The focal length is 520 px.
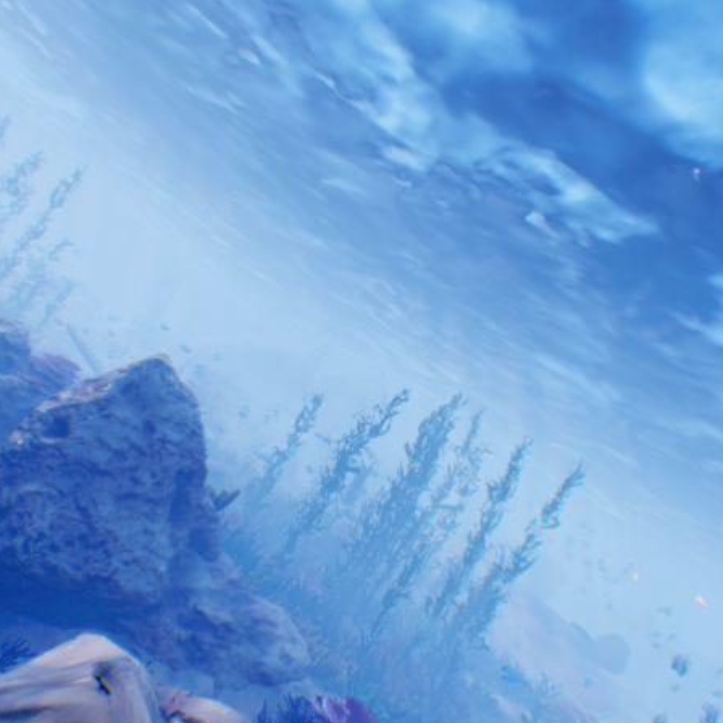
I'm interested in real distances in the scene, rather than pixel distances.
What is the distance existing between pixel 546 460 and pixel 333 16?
41.8 meters

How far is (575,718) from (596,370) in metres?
12.1

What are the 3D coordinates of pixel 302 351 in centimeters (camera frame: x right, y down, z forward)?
(-623, -113, 5415)

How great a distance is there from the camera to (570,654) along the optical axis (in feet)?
90.9

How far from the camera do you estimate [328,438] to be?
22.8 metres

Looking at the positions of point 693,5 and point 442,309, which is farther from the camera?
point 442,309

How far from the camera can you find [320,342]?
217ft

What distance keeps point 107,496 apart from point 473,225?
491 inches

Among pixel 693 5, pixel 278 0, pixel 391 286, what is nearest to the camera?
pixel 693 5

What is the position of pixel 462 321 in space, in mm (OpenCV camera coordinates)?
(4809, -1907, 24788)

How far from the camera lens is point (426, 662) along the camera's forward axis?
1698 cm

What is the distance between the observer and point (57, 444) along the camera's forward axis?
24.8 feet

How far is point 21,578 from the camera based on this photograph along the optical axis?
7.22 m

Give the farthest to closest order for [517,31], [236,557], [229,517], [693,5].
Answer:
[229,517], [236,557], [517,31], [693,5]

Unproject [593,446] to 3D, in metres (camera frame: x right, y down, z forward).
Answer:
(13.97, 5.10, 31.47)

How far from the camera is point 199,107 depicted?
2002 cm

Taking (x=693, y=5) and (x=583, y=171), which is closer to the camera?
(x=693, y=5)

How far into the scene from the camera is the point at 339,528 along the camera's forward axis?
73.0 ft

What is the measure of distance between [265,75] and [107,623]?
1432 cm

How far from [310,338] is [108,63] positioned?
155 feet

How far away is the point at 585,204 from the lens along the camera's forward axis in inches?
469

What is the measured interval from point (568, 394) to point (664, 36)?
64.2 ft

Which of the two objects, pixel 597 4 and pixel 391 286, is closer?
pixel 597 4
